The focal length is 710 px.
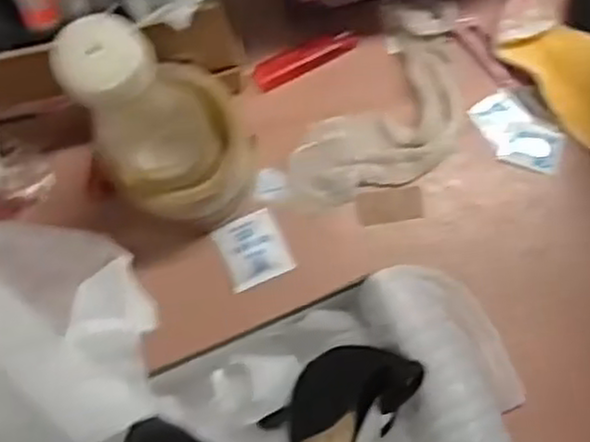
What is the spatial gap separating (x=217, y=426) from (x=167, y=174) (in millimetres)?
165

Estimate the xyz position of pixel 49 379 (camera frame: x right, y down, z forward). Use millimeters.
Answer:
(-124, 84, 393)

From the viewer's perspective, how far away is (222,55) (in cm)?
50.9

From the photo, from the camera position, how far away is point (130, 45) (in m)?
0.37

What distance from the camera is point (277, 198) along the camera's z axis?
54.0 centimetres

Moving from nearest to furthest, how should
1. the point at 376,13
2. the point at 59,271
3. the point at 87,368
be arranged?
the point at 87,368 < the point at 59,271 < the point at 376,13

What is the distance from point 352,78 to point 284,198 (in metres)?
0.10

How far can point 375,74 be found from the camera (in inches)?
21.56

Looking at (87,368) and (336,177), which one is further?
(336,177)

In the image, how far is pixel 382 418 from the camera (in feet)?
1.36

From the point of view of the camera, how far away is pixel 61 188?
1.803 ft

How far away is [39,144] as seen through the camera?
1.772 ft

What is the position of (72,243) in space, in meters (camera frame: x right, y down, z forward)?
(-0.137, 0.017, 0.489)

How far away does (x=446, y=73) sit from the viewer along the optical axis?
1.769 feet

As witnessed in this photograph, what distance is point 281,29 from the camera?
22.59 inches

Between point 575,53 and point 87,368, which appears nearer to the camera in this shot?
point 87,368

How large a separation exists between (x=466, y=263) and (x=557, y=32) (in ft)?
0.61

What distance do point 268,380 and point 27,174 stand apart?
23.3 centimetres

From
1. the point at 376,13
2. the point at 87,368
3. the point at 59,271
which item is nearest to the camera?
the point at 87,368

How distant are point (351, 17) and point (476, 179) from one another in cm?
15.3

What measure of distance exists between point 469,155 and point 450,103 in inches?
1.63

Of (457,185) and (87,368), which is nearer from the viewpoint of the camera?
(87,368)

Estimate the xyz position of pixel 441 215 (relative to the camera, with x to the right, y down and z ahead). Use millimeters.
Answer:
(110, -4, 523)
